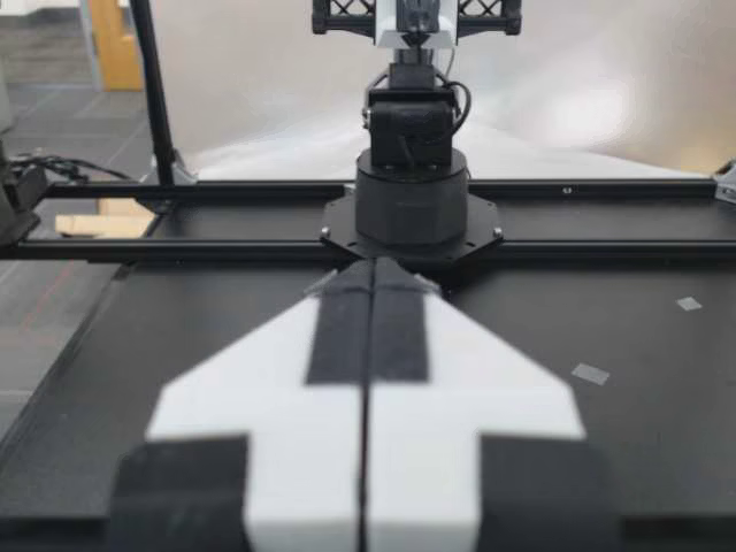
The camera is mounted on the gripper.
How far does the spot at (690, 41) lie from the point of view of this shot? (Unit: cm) 94.9
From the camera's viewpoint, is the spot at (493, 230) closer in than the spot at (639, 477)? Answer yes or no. No
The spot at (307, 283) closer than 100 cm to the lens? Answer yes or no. Yes
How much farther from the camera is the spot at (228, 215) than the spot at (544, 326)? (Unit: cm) 23.4
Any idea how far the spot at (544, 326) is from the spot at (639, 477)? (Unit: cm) 19.5
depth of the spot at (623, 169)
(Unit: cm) 100.0
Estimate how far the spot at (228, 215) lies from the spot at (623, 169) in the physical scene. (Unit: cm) 53.6
